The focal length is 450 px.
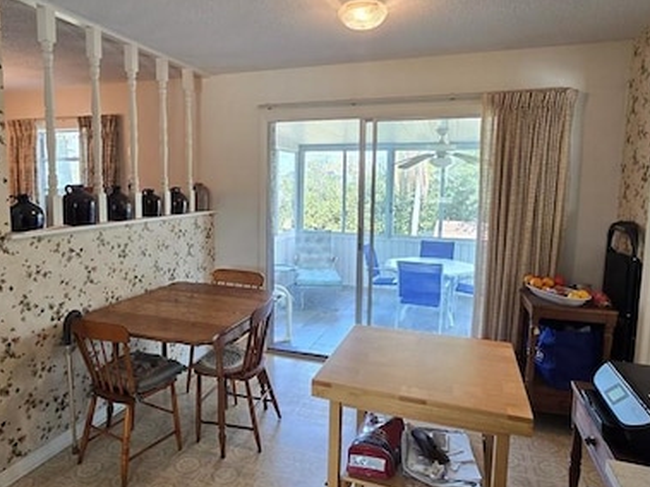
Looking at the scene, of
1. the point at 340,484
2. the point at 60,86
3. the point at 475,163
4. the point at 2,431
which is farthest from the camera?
the point at 60,86

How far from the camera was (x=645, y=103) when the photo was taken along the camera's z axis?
290 cm

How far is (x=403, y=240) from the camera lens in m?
3.77

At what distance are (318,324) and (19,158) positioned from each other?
12.0ft

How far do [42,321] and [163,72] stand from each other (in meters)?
2.07

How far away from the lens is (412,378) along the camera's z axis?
5.05ft

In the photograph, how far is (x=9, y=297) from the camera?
2094 mm

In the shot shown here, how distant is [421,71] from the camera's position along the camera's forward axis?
346 cm

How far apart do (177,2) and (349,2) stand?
0.91 meters

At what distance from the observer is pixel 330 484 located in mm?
1515

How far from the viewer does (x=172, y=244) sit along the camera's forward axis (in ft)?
11.2

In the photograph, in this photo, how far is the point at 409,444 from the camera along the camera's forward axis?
65.7 inches

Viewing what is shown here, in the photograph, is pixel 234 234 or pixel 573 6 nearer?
pixel 573 6

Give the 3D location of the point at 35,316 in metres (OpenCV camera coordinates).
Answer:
(-1.53, 0.38, 2.24)

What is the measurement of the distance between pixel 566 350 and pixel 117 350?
260 centimetres

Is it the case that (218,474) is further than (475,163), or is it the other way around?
(475,163)

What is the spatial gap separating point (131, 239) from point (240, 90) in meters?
1.71

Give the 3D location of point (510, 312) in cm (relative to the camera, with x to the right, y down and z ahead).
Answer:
(130, 49, 342)

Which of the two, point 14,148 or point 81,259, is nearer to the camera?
point 81,259

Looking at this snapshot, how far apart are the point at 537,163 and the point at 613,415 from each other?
2.09 m

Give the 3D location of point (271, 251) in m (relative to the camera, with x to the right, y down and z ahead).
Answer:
(-0.50, 0.06, 4.02)

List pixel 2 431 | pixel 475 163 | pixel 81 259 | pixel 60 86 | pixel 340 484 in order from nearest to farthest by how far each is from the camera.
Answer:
pixel 340 484 < pixel 2 431 < pixel 81 259 < pixel 475 163 < pixel 60 86

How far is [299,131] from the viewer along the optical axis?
152 inches
